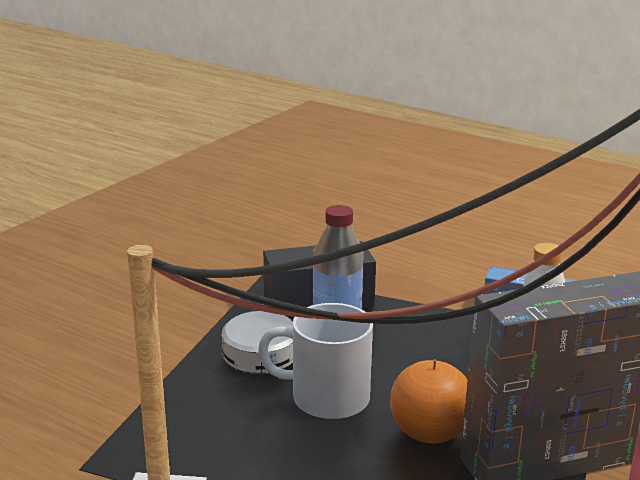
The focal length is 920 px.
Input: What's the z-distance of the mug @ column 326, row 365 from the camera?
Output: Close to 906 millimeters.
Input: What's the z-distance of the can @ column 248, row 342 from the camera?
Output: Close to 996 millimeters.
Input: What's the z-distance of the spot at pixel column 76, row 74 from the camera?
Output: Close to 4382 millimeters.
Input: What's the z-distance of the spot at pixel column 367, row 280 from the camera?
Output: Close to 1120 millimeters.
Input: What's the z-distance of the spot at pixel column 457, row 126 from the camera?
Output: Close to 3742 millimeters.
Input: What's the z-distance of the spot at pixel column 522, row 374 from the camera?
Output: Close to 785 millimeters.
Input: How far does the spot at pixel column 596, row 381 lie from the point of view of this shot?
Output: The camera is 815 millimeters from the spot at pixel column 596, row 381.
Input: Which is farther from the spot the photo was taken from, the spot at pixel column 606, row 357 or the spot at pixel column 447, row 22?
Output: The more distant is the spot at pixel column 447, row 22.
